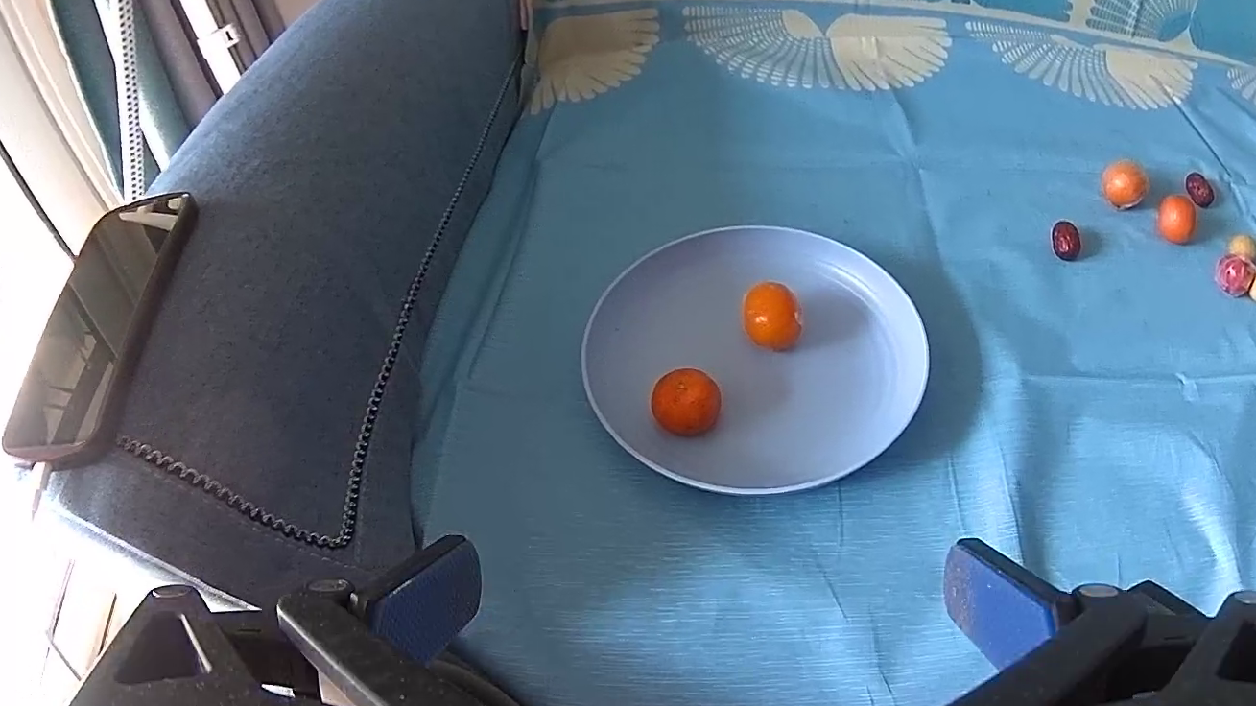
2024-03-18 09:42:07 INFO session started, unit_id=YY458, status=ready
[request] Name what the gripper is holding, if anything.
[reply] Nothing; it is empty.
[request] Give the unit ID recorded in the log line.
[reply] The unit ID in the log line is YY458.
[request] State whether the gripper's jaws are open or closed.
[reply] The gripper's jaws are wide open.
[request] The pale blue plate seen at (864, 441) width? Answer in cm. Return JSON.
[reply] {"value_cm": 19.9}
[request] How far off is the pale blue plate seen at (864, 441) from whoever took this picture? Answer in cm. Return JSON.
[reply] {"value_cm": 37.9}
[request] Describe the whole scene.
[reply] A round, pale plate with two orange fruits on it sits on a blue cloth with a cream pattern along the far edge. More small orange fruits, two dark red oval items and a few other small round items lie on the cloth to the right. On the left is a dark blue-grey padded armrest with a phone-like device on it, and two dark gripper jaws with blue pads reach in from the bottom.
